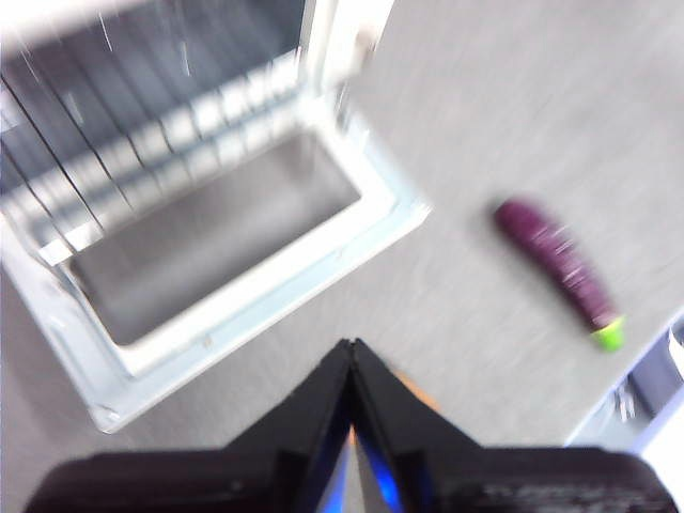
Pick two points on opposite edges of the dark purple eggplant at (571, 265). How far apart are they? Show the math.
Real size ≈ 3.6 cm
Edge pixels: (552, 282), (582, 256)
Size in the image = √((582 − 552)² + (282 − 256)²) = 40 px
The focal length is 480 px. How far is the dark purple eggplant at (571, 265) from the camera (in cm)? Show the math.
Depth = focal length × real size / size in the image = 480 × 3.6 / 40 = 43.2 cm
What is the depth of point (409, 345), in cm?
43.4
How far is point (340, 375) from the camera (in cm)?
10.6
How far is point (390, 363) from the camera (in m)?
0.426
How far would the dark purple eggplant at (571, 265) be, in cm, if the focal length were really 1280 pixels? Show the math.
Depth = focal length × real size / size in the image = 1280 × 3.6 / 40 = 115.2 cm
